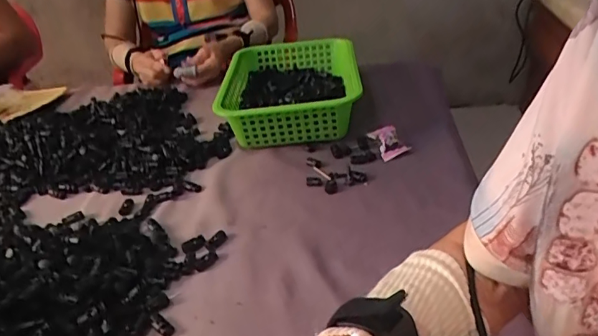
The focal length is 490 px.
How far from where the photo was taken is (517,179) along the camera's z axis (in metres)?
0.286

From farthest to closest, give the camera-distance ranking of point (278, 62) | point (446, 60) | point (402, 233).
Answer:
1. point (446, 60)
2. point (278, 62)
3. point (402, 233)

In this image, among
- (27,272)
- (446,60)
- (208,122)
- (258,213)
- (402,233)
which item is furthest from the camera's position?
(446,60)

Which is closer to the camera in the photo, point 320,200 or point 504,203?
point 504,203

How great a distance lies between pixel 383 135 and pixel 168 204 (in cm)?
31.7

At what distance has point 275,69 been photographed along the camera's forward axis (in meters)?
0.962

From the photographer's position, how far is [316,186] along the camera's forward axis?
25.63 inches

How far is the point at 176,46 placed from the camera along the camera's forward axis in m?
1.205

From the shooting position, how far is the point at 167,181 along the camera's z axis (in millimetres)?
693

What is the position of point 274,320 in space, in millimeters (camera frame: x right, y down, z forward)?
(-24, 146, 466)

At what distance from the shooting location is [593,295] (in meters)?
0.282

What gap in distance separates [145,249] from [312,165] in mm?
259

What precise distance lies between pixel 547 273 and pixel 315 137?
48.4 cm

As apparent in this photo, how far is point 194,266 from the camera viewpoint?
0.545m

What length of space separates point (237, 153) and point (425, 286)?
0.496 metres

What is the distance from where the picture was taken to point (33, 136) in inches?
30.26

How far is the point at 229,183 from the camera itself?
67.8 cm

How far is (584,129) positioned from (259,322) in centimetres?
33.3

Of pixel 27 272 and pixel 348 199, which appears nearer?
pixel 27 272

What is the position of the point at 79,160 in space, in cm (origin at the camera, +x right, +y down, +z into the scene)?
(-32.7, -1.2, 72.5)

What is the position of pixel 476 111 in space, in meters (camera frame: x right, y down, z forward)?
(0.740, -0.235, 2.027)

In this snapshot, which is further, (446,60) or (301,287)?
(446,60)

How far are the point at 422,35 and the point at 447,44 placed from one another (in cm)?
9.3
